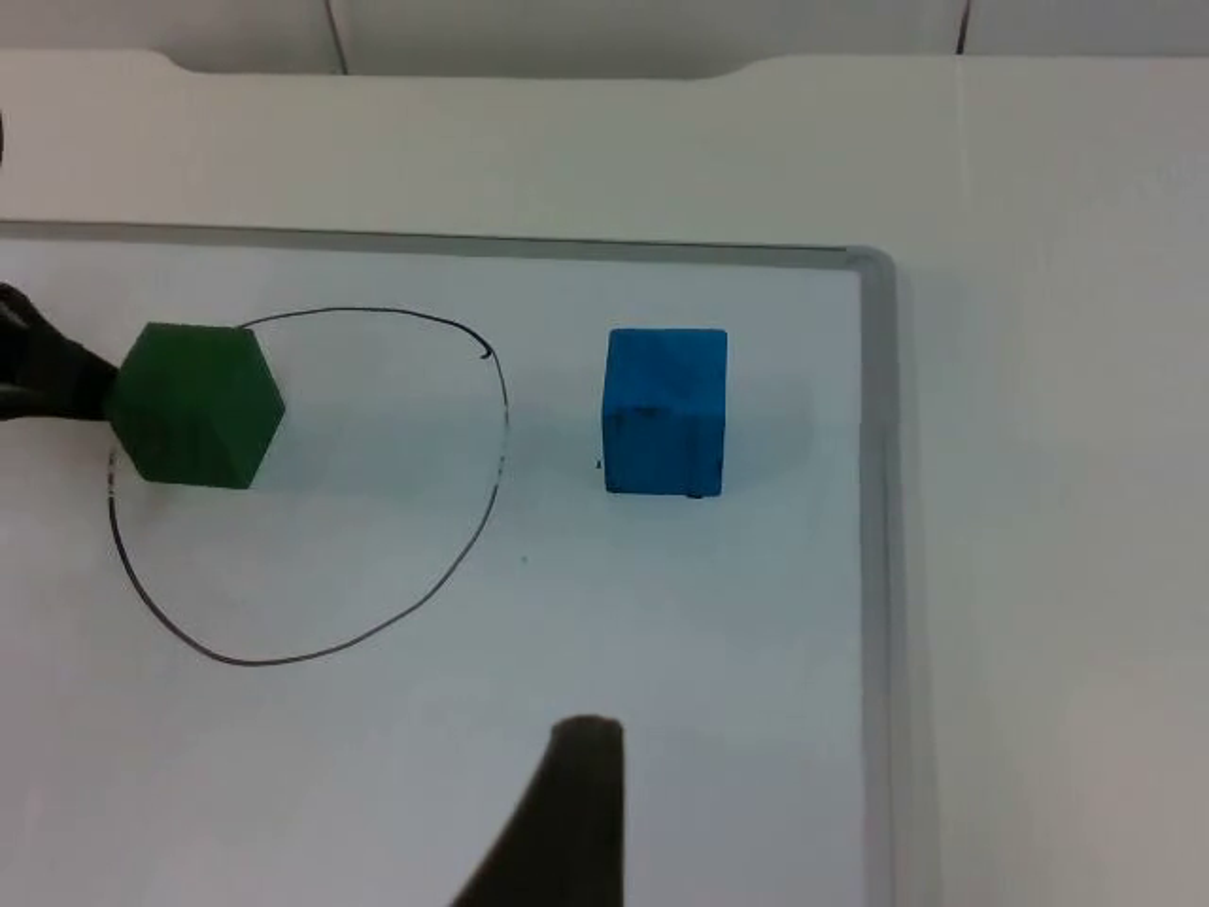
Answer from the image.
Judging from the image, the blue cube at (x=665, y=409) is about 6.7 cm long.
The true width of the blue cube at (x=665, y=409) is 4.7 cm.
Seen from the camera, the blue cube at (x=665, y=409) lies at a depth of 43.7 cm.
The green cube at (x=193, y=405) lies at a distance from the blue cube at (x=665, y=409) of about 18.7 cm.
